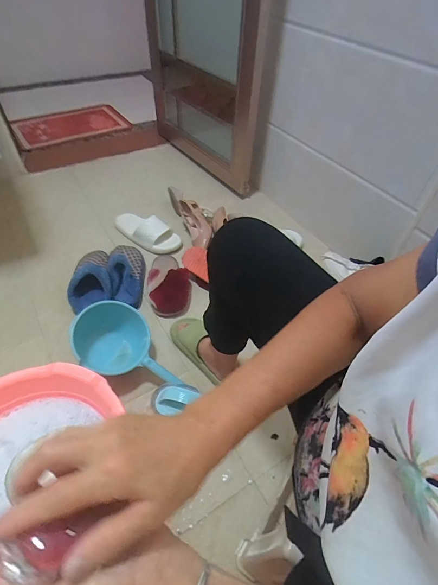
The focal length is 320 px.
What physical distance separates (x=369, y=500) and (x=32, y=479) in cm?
23.0

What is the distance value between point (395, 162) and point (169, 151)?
1106mm

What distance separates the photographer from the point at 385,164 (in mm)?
962

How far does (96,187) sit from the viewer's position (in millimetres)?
1438

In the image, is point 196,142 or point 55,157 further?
point 55,157

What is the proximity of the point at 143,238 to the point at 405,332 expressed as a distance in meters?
1.04

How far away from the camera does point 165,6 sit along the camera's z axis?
1.29 meters

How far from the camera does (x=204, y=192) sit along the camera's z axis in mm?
1455

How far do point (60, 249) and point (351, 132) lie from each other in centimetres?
103.7

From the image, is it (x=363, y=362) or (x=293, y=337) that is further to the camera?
(x=293, y=337)

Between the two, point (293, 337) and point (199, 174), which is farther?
point (199, 174)

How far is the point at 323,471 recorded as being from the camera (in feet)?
0.92

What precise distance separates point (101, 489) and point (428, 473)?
0.638 ft

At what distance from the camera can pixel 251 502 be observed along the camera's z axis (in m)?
0.66

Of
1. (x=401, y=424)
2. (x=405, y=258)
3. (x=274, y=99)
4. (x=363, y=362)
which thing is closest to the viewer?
(x=401, y=424)

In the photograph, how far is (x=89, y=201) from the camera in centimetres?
135.9

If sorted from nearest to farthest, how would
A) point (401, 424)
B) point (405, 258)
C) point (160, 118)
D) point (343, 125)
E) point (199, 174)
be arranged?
point (401, 424) → point (405, 258) → point (343, 125) → point (199, 174) → point (160, 118)

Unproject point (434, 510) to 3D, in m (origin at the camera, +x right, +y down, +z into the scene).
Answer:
(0.111, 0.113, 0.164)

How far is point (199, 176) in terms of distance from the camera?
4.801 feet

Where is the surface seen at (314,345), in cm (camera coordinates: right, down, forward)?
(8.9, 4.9, 29.6)

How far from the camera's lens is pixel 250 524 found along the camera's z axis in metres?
0.64

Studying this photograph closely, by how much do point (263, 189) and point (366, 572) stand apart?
1.38 meters

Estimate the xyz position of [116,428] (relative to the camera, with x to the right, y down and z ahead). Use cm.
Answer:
(-7.7, 10.2, 23.9)
